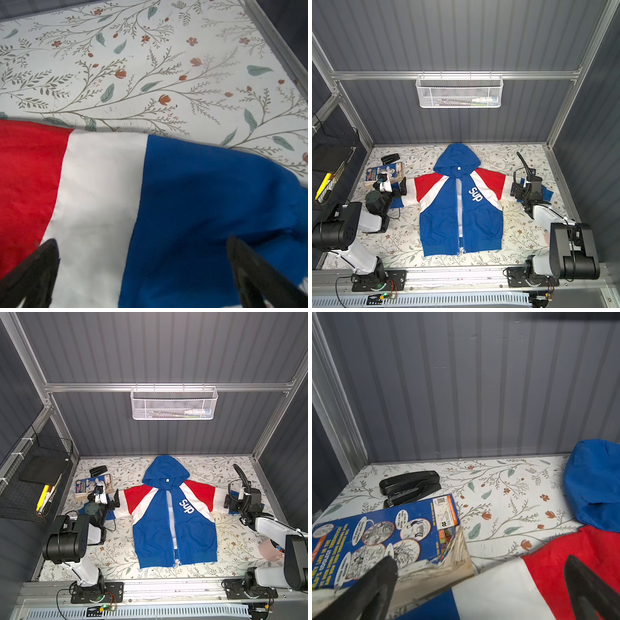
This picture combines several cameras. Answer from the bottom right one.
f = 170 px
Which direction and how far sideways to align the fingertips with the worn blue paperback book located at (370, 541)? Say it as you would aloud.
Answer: left: fourteen centimetres
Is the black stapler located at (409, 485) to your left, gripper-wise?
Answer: yes
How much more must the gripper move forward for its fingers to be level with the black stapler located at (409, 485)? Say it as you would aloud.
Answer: nineteen centimetres
